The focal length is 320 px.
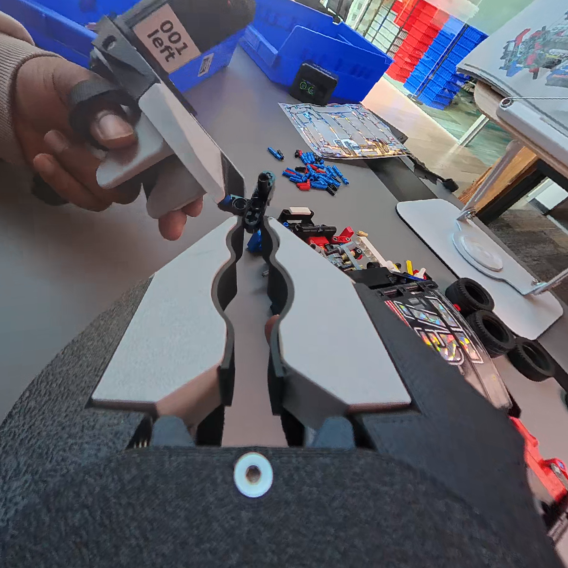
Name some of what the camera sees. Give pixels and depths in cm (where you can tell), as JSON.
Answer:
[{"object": "blue pin", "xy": [254, 238]}, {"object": "stand", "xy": [513, 119], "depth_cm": 37.0}, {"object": "sticker sheet", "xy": [341, 132], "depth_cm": 52.6}]

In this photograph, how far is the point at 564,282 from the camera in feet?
8.131

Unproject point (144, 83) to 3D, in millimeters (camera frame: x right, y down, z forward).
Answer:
(-67, -95, 137)

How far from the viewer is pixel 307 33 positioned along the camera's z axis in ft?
1.707

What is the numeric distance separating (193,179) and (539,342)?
1.412 ft

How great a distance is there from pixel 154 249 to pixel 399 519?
0.238 m

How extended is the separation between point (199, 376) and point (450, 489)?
0.047m

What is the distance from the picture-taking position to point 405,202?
0.486 metres

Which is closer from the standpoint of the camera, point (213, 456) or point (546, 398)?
point (213, 456)

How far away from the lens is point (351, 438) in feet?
0.204

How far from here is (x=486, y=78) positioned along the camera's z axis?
0.398 m

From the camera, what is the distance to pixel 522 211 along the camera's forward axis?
309.6 cm

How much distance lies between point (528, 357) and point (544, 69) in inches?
12.39

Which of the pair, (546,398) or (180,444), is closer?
(180,444)

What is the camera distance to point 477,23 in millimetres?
3570

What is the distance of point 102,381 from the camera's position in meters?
0.066

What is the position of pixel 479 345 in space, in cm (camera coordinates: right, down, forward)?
(12.7, 3.8, 23.5)
